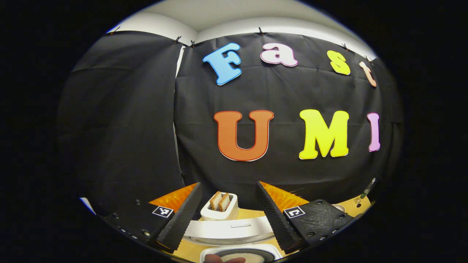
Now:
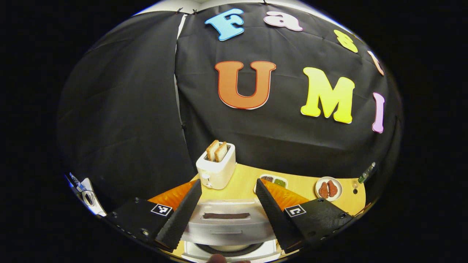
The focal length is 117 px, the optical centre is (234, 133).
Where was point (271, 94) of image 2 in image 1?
[270, 145]
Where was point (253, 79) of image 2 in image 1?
[252, 131]
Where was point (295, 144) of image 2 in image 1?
[296, 187]
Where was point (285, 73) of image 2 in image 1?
[282, 121]
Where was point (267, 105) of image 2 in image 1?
[267, 155]
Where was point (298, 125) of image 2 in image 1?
[297, 169]
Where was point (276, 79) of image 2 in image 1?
[274, 128]
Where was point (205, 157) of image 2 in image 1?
[209, 207]
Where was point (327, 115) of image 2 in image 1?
[324, 154]
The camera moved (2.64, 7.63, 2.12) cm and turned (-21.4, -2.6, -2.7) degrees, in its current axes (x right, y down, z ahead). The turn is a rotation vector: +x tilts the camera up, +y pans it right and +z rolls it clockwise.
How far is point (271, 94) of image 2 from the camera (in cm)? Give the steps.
Match in image 1: (270, 145)
Lens distortion: too large to triangulate
Estimated depth ≈ 50.1 cm
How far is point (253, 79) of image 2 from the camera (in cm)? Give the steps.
Match in image 1: (252, 131)
Lens distortion: too large to triangulate
Estimated depth ≈ 49.7 cm
